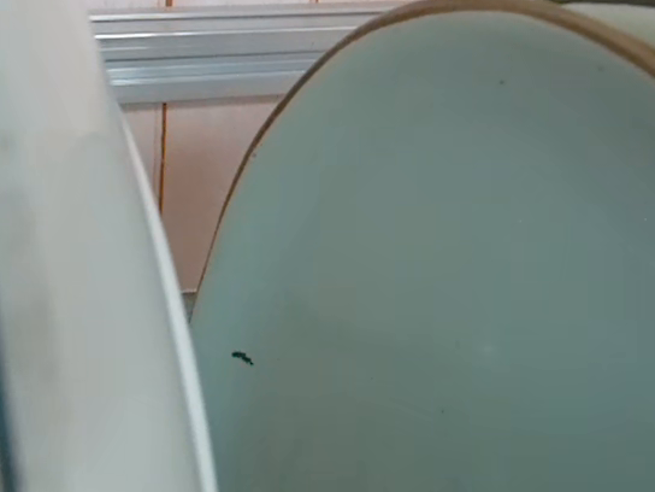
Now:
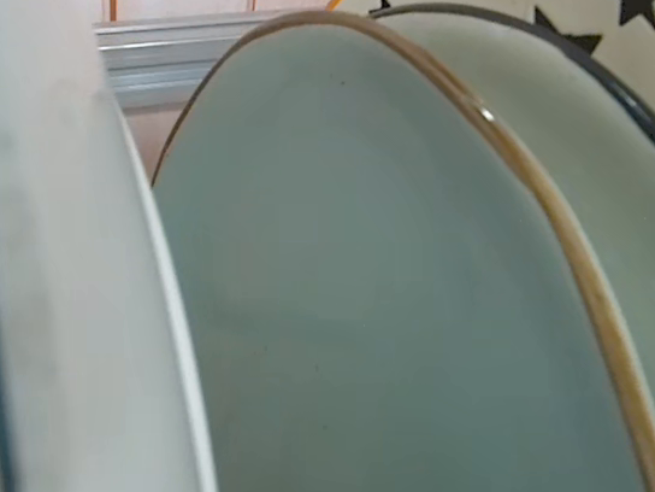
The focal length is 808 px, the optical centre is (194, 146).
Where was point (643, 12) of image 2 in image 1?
out of view
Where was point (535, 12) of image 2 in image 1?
out of view
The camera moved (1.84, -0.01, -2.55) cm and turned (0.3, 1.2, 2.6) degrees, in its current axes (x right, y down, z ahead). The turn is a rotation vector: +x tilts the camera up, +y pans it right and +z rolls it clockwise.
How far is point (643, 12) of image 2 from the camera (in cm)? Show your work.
Same point in image 1: out of view, so can't triangulate
Depth ≈ 15.0 cm
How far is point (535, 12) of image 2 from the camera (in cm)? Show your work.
Same point in image 1: out of view, so can't triangulate
Depth ≈ 17.6 cm
